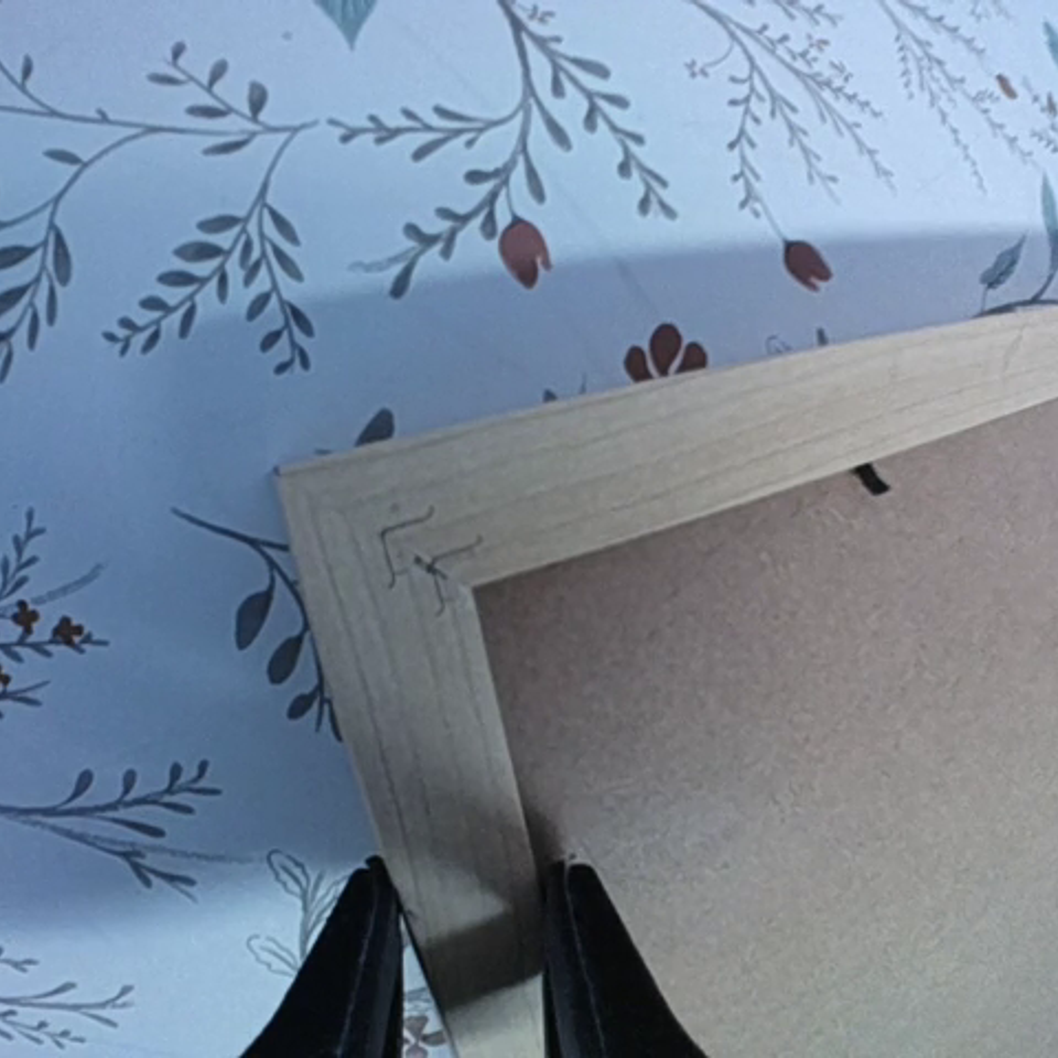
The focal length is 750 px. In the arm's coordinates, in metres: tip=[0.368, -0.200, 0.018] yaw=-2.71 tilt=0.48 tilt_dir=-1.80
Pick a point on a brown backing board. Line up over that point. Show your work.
Brown backing board: pixel (851, 737)
Spot straight below the gripper: (467, 891)
Gap right in the picture ≈ 0.077 m
Gap up in the picture ≈ 0.009 m
Picture right, in the arm's axes = (cos(yaw), sin(yaw)) = (cos(-2.71), sin(-2.71)) = (-0.908, -0.418)
Picture up, in the arm's axes = (-sin(yaw), cos(yaw)) = (0.418, -0.908)
Move = gap right * picture right + gap up * picture up = 0.077 * (-0.908, -0.418) + 0.009 * (0.418, -0.908) = (-0.066, -0.040) m
Goal = tip + move = (0.368, -0.200) + (-0.066, -0.040) = (0.302, -0.240) m
Length of the move = sqrt((-0.066)^2 + (-0.040)^2) = 0.077 m
Lined up before moving (within 0.02 m)? 0.077 >= 0.02, so no
